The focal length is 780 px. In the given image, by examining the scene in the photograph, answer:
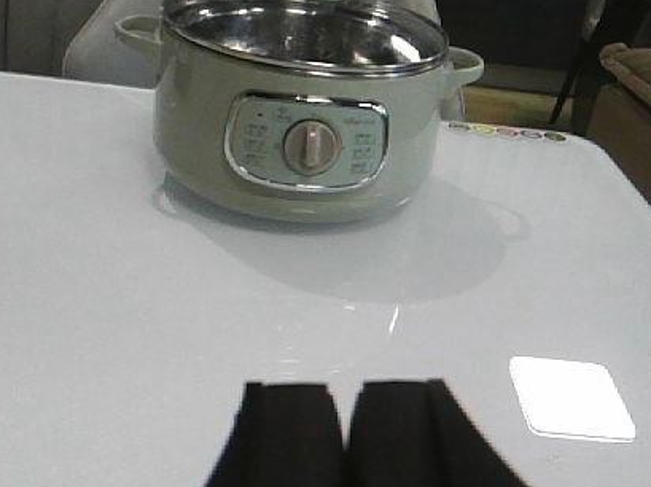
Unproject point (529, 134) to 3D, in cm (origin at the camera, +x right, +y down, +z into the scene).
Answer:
(23.4, -12.5, 89.7)

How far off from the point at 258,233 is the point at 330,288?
0.092 metres

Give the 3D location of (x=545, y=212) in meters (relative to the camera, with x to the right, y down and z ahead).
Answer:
(0.204, -0.029, 0.727)

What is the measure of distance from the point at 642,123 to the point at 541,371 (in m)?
1.184

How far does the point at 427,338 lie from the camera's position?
52.9cm

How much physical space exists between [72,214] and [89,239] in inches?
1.64

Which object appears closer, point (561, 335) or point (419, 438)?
point (419, 438)

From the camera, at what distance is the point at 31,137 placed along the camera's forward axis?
0.725 meters

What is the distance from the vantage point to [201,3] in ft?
2.150

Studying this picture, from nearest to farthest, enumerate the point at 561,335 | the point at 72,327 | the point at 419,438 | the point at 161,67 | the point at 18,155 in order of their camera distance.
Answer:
1. the point at 419,438
2. the point at 72,327
3. the point at 561,335
4. the point at 161,67
5. the point at 18,155

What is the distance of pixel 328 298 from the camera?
55.7 centimetres

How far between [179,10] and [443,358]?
1.154 ft

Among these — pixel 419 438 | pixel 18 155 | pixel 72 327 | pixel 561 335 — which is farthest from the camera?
pixel 18 155

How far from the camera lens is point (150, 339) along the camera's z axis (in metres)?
0.492

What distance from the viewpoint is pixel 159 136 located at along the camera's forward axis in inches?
25.28

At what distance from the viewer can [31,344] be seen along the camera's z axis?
477 millimetres

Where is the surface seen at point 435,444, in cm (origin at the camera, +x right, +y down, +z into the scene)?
(1.4, 2.6, 10.1)

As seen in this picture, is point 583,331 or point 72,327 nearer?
point 72,327

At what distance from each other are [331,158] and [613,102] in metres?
1.272

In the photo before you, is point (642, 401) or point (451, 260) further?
point (451, 260)

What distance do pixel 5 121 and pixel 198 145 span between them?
0.835ft

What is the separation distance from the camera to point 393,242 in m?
0.642

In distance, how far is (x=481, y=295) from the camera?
23.18 inches
